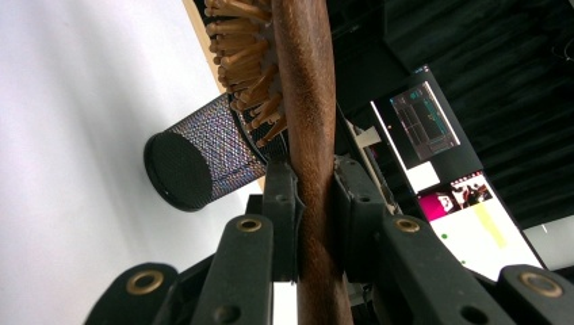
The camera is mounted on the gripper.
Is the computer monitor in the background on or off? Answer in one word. On
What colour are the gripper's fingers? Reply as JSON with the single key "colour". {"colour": "black"}
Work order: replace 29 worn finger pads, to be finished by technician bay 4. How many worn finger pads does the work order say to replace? 29 finger pads
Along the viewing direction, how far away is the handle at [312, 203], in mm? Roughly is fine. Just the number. 87
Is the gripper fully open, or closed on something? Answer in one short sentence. The gripper is closed on something.
